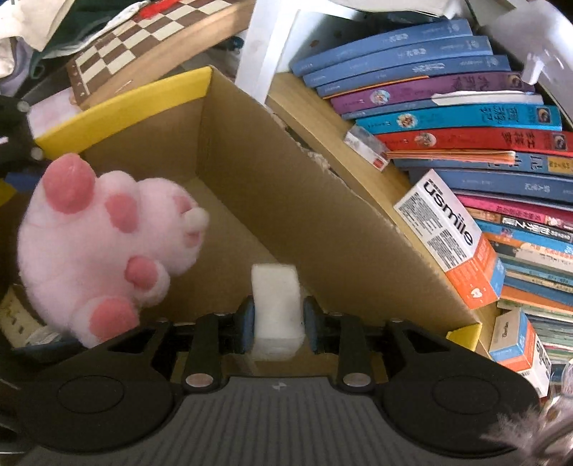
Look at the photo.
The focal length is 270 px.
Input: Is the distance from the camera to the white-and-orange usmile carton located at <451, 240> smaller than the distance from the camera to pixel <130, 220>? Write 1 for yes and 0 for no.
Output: 0
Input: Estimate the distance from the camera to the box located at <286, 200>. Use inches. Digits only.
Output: 6.7
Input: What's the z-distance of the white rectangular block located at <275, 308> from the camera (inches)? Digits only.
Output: 5.2
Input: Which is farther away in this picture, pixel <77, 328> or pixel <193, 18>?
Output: pixel <193, 18>
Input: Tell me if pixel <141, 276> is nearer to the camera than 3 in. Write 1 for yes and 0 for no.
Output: 0
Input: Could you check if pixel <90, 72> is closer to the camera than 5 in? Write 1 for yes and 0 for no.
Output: 0
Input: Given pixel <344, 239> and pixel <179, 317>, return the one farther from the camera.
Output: pixel <179, 317>
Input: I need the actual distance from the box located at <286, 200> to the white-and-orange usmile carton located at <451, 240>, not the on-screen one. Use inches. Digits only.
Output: 6.4
